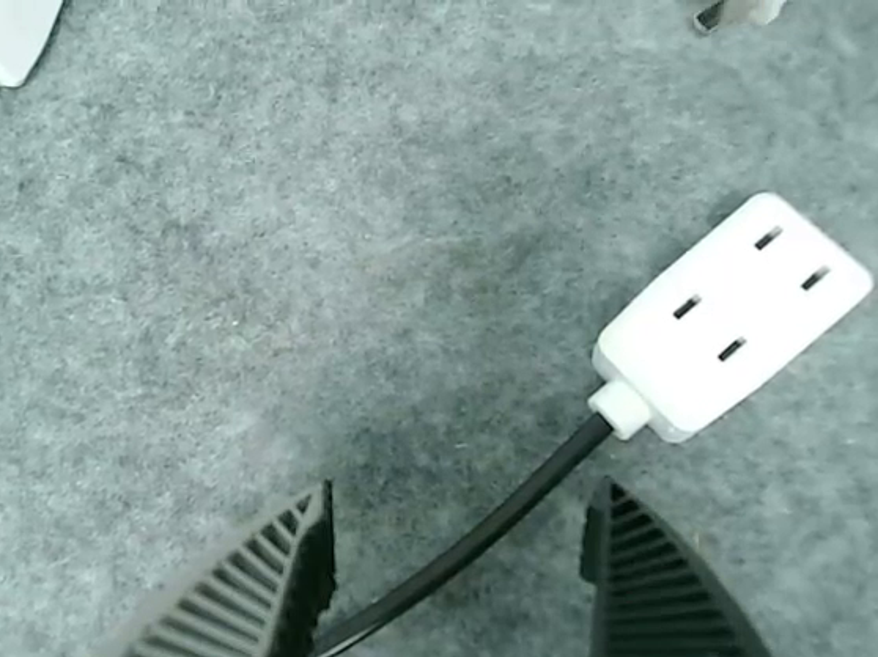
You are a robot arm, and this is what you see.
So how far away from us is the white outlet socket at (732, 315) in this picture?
14.4 centimetres or so.
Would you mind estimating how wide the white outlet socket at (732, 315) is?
That'd be about 3.0 centimetres.
